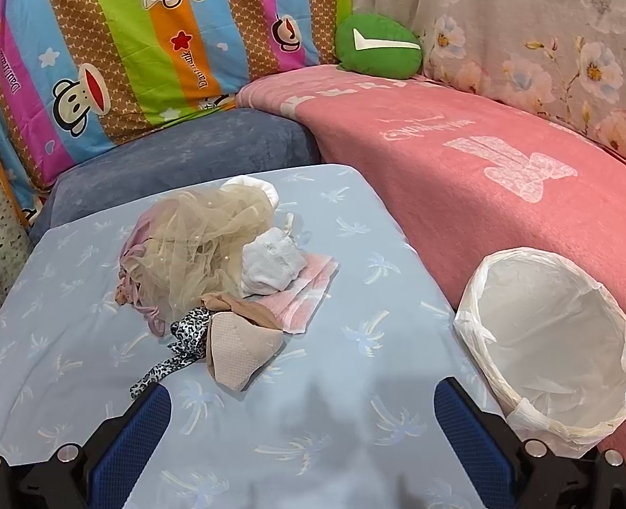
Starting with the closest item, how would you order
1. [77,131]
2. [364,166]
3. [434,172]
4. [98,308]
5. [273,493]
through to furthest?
[273,493] → [98,308] → [434,172] → [364,166] → [77,131]

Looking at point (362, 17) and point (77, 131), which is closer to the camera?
point (77, 131)

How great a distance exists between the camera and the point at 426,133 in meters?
0.588

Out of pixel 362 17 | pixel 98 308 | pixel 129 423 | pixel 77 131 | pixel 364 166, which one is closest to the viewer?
pixel 129 423

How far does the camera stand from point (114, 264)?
40.3cm

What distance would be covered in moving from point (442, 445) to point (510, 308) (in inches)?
10.81

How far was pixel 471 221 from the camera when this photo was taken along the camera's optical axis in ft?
1.502

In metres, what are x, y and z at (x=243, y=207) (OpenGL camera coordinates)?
(-0.069, 0.048, -0.319)

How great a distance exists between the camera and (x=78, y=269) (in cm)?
40.6

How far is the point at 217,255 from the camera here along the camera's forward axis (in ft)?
1.035

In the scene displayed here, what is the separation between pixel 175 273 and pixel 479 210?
1.379 feet

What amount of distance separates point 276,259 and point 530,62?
1.034 m

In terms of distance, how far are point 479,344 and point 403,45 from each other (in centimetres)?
122.9

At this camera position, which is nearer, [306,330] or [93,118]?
[306,330]

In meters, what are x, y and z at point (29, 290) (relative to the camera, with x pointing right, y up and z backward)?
(-0.470, -0.043, -0.380)

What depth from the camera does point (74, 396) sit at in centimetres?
24.3

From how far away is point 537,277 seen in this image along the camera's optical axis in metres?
0.358

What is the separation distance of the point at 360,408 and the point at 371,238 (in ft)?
0.737

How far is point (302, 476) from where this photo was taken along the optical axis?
19.5cm

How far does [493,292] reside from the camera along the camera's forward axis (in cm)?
37.7

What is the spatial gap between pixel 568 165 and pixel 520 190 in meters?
0.262

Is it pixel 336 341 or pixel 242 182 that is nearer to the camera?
pixel 336 341

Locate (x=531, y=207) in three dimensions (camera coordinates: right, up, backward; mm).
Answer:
(315, 77, -387)
